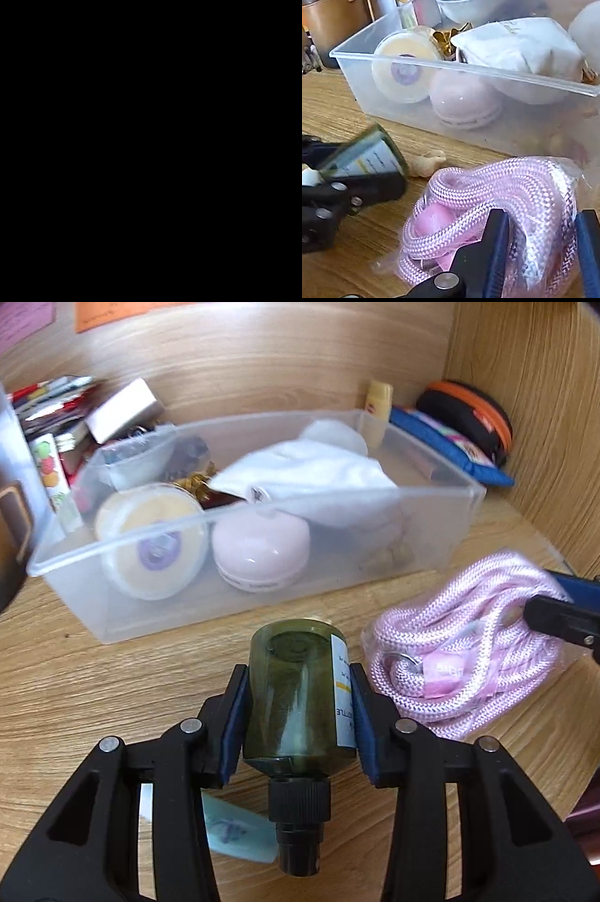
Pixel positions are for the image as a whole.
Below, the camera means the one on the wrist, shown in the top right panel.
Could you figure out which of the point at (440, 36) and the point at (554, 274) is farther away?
The point at (440, 36)

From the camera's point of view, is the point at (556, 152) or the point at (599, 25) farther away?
The point at (599, 25)

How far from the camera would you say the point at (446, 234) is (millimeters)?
Around 150mm

